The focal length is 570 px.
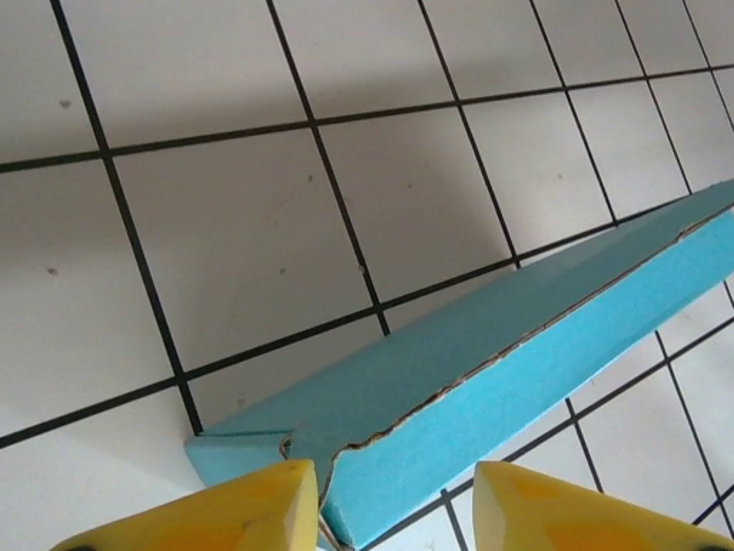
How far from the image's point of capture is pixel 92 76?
0.246 meters

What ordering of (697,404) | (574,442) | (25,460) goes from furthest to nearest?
(697,404) > (574,442) > (25,460)

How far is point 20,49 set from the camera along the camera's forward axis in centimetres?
23.5

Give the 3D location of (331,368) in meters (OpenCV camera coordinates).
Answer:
(-0.016, 0.043, 0.259)

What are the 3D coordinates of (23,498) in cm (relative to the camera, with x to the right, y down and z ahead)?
(-12.2, 8.0, 20.3)

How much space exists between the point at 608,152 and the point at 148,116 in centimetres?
30.5

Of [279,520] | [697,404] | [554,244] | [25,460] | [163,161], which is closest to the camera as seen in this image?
[279,520]

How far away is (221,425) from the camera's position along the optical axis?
0.230 m

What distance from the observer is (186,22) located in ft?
0.890

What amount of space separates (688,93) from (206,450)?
1.538 feet

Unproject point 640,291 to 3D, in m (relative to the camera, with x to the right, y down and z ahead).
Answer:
(0.089, 0.005, 0.180)

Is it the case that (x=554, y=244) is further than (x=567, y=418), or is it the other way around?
(x=554, y=244)

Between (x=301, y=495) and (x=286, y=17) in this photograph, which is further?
(x=286, y=17)

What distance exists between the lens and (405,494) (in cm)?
13.0

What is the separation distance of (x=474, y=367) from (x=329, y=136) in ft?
0.622

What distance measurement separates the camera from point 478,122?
13.57 inches

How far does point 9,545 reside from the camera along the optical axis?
0.650ft

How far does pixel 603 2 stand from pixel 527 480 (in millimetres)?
458

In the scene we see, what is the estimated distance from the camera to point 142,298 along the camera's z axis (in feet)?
0.774

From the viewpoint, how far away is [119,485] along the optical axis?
21.7 centimetres

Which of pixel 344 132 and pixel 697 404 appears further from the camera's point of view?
pixel 697 404

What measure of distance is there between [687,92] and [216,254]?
419 mm

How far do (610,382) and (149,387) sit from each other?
26.8 centimetres
